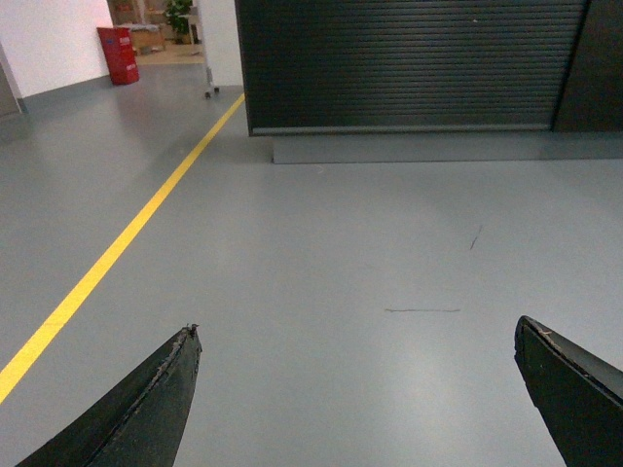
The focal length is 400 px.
(1) Quick one: depth of the spot at pixel (401,20)? Round it.
Solution: 153cm
(2) Quick one: depth of the spot at pixel (180,389)? Round it.
Solution: 9cm
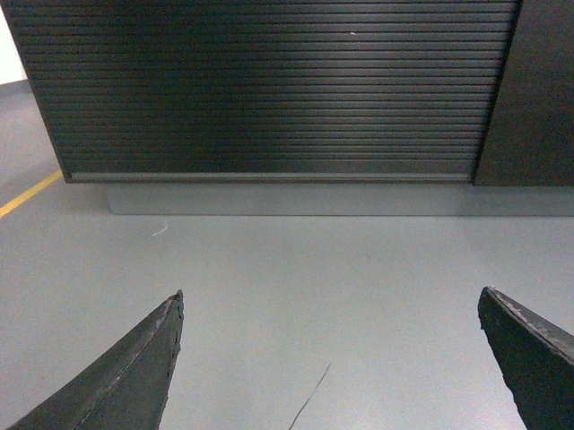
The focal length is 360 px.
(3) Quick one: depth of the spot at pixel (554,21)? Round it.
Solution: 92cm
(4) Quick one: depth of the spot at pixel (289,19)? Round it.
Solution: 94cm
